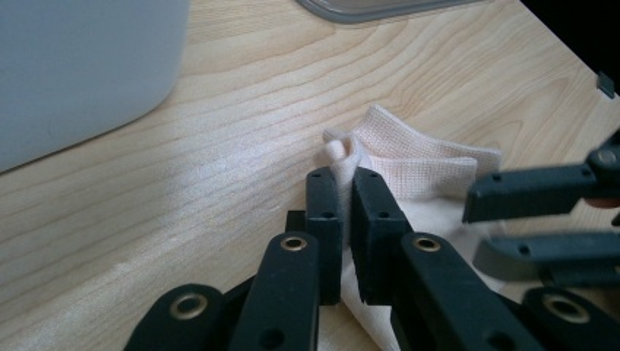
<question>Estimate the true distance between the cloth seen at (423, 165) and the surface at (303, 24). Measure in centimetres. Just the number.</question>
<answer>11.7</answer>
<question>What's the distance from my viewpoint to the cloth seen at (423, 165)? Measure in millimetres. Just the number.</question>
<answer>135</answer>
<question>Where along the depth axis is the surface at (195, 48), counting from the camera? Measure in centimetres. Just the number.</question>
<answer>15.0</answer>
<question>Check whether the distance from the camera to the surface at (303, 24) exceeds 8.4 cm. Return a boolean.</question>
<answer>True</answer>
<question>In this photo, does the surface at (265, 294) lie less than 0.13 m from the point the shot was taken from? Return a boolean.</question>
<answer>True</answer>
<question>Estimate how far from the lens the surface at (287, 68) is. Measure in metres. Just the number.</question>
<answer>0.169</answer>
